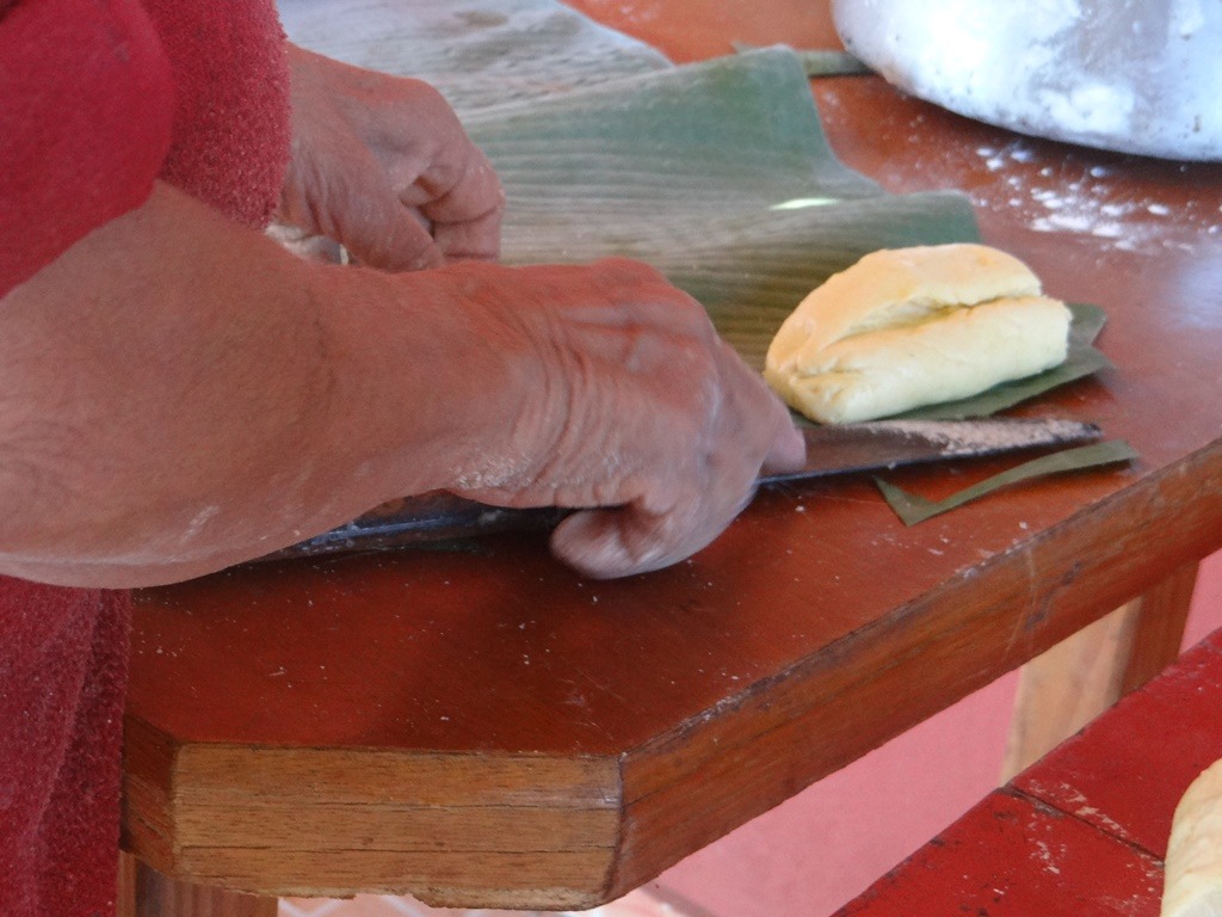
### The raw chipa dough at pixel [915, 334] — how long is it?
Around 115 mm

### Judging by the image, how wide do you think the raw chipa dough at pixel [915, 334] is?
Around 60 mm

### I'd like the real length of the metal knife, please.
Around 292 mm

